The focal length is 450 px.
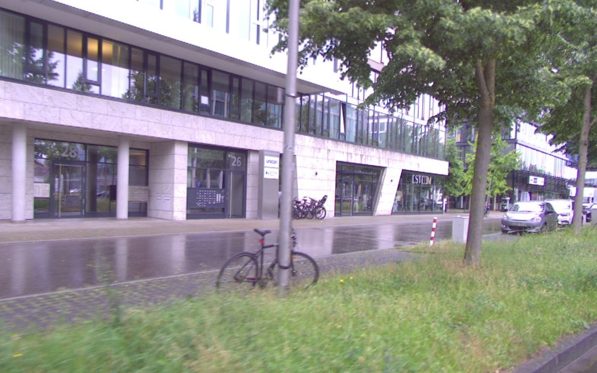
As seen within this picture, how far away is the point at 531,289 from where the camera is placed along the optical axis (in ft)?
21.8

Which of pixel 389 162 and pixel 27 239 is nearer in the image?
pixel 27 239

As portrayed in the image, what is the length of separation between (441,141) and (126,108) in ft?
202

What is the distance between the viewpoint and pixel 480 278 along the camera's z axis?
704cm

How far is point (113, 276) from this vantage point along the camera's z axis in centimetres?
731

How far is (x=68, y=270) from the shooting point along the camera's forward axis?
762cm

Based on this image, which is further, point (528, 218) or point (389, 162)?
point (389, 162)

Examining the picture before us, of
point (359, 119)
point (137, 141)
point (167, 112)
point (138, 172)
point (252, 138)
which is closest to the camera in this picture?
point (167, 112)

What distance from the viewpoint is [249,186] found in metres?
22.9

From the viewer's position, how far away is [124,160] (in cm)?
1785

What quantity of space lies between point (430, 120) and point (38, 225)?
12.2m

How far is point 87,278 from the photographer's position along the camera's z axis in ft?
23.3

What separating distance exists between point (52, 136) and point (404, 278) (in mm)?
15435

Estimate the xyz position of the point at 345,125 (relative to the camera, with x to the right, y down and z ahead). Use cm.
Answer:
(289, -371, 2940)

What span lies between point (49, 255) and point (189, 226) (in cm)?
759

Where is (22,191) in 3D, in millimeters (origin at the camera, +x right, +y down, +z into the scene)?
(-9703, 155, 14742)

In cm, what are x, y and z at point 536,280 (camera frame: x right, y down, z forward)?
(354, 137, 722)

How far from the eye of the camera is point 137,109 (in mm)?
17543

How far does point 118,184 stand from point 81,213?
2101 millimetres

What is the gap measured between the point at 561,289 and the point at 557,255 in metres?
3.98

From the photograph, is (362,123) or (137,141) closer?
(137,141)

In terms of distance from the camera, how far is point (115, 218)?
17826 mm

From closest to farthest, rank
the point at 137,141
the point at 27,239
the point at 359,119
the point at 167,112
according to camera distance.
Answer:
the point at 27,239 < the point at 167,112 < the point at 137,141 < the point at 359,119
